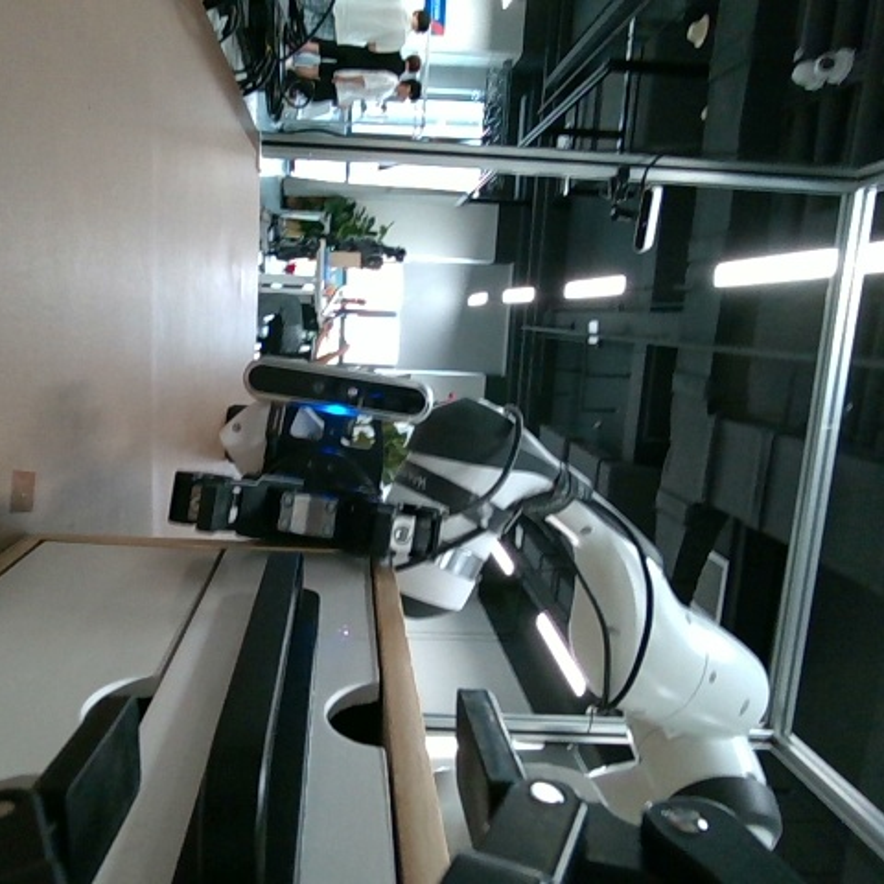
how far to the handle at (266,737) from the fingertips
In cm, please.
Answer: 2 cm, roughly.
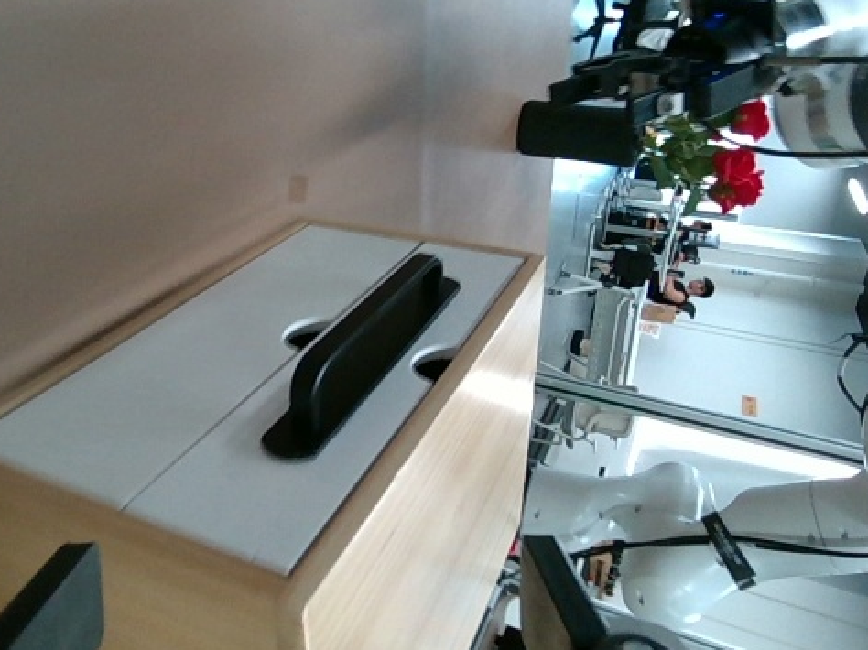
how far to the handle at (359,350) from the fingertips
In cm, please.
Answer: 19 cm, roughly.
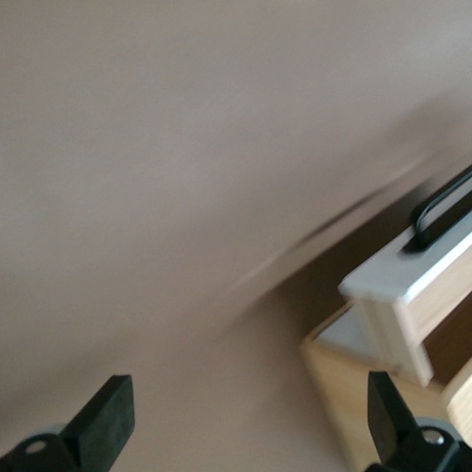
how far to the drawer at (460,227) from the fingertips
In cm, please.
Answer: 32 cm, roughly.
